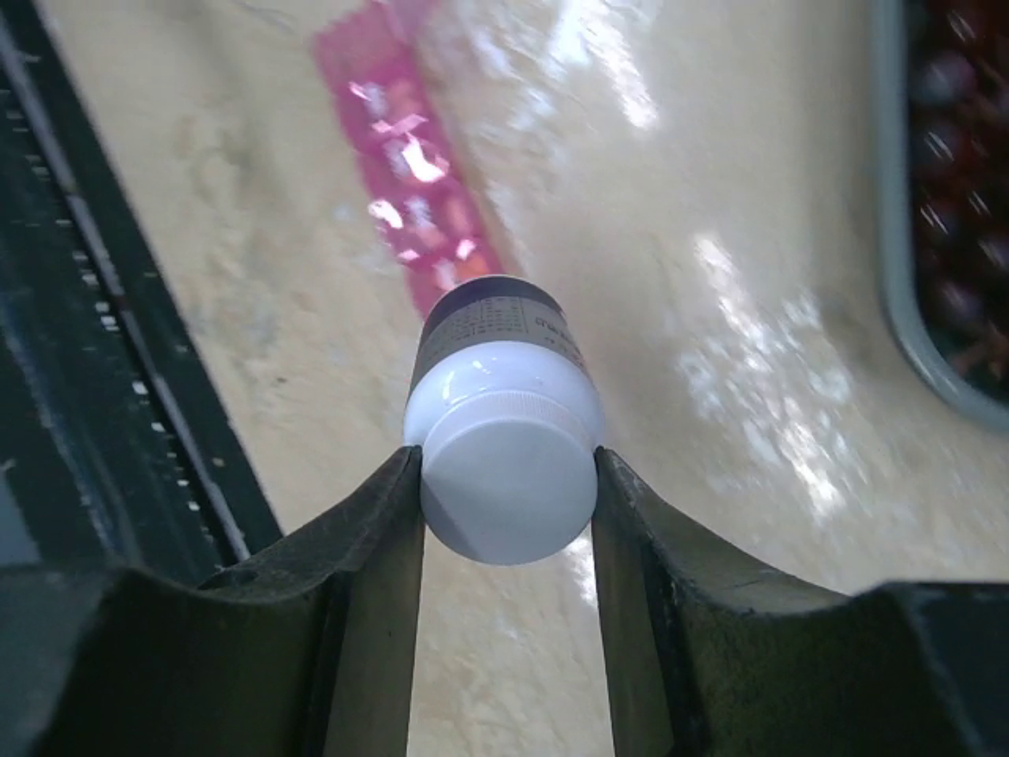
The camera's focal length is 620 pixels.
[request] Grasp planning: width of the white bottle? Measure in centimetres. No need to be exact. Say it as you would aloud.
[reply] five centimetres
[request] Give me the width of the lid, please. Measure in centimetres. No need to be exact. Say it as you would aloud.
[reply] four centimetres
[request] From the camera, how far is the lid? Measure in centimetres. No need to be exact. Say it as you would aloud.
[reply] thirteen centimetres
